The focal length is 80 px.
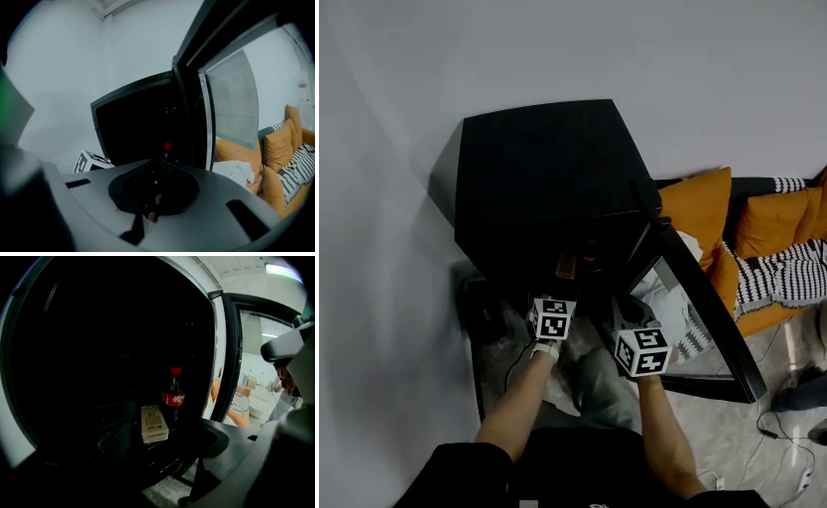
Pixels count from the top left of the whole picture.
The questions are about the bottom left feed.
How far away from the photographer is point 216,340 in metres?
0.15

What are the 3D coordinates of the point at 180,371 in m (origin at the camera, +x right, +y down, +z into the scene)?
(0.056, -0.027, 0.179)

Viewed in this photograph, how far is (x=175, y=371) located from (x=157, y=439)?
16.2cm

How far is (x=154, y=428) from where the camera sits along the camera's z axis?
0.14 m

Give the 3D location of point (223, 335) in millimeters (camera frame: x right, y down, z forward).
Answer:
(166, -117, 133)

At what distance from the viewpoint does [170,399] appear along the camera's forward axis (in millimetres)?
176

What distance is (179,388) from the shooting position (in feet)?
0.59

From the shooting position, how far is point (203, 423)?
60mm

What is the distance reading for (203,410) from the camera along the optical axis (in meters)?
0.20

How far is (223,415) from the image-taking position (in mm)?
148

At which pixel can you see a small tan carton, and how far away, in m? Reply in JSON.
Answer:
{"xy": [153, 424], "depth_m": 0.155}

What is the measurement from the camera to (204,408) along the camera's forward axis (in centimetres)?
19.9

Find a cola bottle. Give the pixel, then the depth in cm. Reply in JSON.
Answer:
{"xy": [172, 398], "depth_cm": 17.4}
